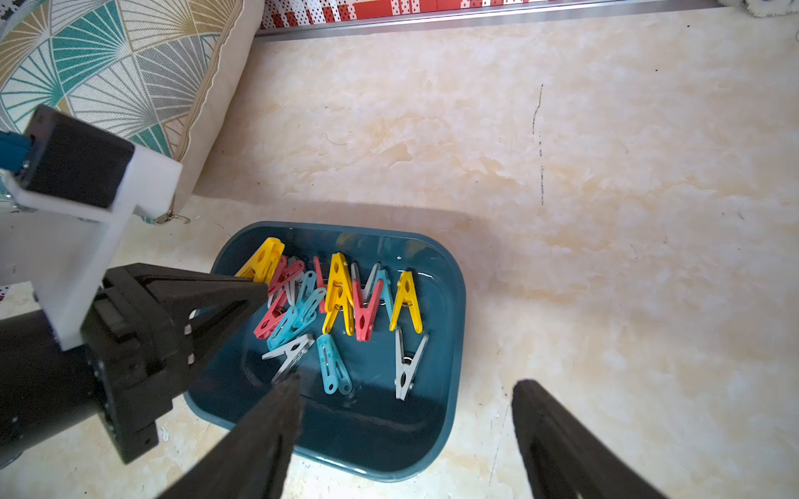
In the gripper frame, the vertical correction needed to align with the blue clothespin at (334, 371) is 4.9 inches down.
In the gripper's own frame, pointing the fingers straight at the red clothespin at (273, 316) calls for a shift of 5.5 inches to the left and 4.3 inches down.
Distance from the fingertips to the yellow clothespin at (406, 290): 7.1 inches.
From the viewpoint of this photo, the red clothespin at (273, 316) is 11.8 inches away.
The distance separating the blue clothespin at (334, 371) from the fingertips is 7.2 inches.
